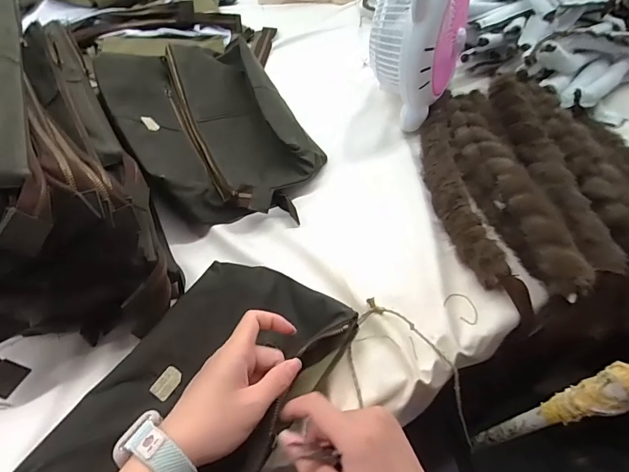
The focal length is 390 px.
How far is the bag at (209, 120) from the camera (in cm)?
58.2
